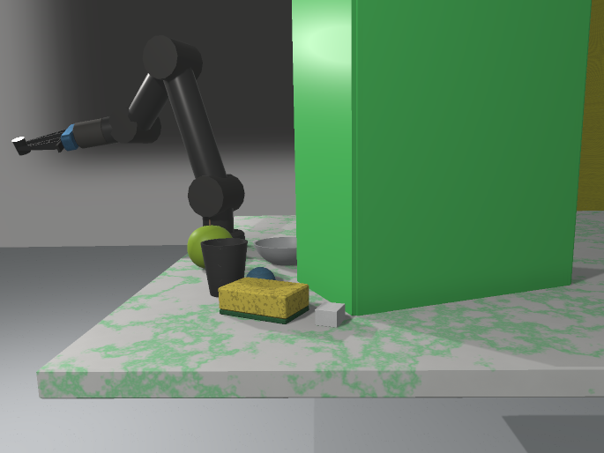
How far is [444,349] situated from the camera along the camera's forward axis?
509mm

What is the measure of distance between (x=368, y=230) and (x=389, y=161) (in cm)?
8.5

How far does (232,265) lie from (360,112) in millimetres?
271

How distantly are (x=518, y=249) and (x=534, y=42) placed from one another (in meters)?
0.270

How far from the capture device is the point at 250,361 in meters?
0.486

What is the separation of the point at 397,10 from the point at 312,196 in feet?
0.846

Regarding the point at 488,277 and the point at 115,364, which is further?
the point at 488,277

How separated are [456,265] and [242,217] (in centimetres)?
103.7

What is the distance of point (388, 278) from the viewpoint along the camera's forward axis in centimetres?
62.7

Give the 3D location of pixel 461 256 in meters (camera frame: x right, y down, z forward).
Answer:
(0.208, 0.040, 0.664)

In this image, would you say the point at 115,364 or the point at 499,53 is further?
the point at 499,53

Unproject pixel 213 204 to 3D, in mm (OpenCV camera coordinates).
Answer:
(-178, -43, 1025)

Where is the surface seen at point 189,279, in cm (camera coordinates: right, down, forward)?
(-18.2, 8.6, 81.5)

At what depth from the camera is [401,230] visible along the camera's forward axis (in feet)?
2.053

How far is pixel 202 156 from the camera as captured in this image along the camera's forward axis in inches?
40.84

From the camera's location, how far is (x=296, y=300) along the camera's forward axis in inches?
24.07

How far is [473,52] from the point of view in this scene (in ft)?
2.069

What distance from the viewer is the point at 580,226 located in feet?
4.240

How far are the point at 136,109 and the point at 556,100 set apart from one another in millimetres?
863

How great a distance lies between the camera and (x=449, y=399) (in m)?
1.932
